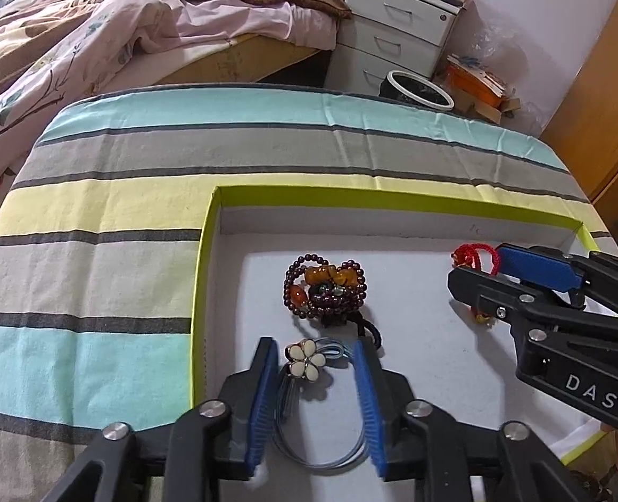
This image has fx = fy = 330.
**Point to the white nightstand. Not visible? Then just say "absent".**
392,33

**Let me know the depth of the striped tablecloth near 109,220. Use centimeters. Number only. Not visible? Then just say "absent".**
15.9

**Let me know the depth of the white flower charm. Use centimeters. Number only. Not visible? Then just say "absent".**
11.9

